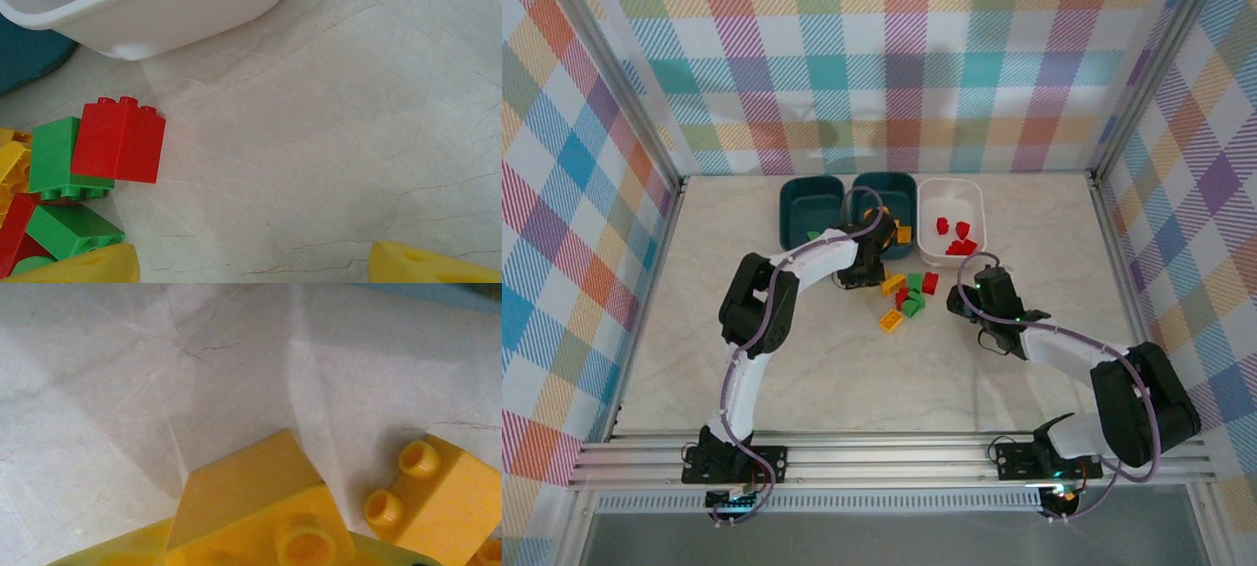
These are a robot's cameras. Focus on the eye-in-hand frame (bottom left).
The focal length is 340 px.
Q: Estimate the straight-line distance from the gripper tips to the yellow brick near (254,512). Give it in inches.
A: 1.4 inches.
